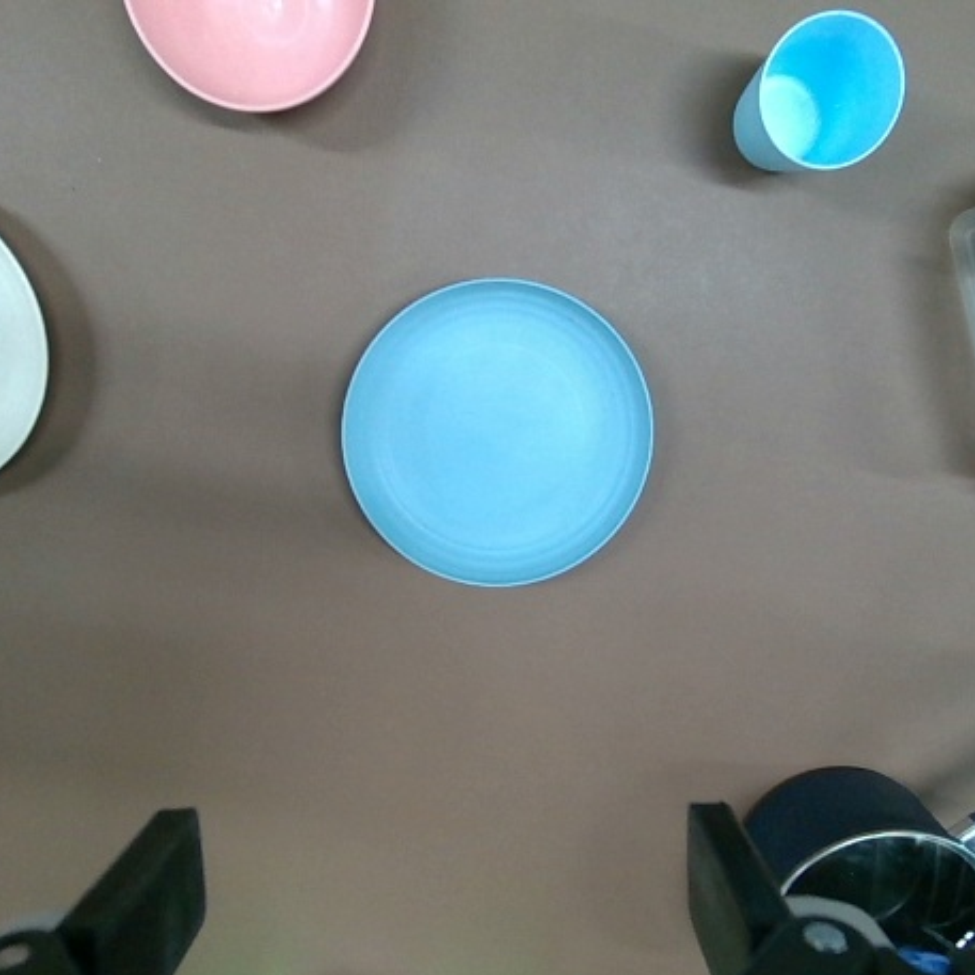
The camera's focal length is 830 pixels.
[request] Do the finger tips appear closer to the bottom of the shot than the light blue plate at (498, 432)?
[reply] Yes.
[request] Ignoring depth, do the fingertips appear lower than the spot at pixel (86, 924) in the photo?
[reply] No.
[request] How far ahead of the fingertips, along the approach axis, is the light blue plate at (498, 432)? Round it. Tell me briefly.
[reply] 0.40 m or so.
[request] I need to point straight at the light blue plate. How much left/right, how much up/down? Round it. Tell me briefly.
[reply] 0.01 m right and 0.07 m up, roughly.
